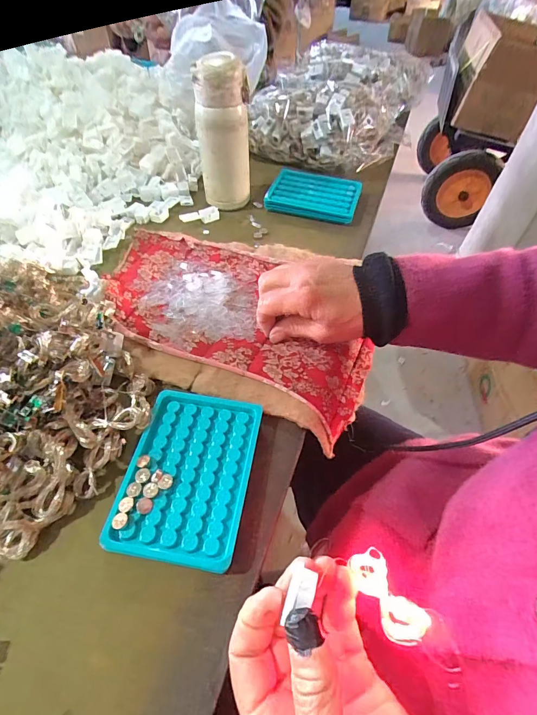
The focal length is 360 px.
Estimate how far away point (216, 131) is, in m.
0.461
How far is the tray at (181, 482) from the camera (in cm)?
29.4
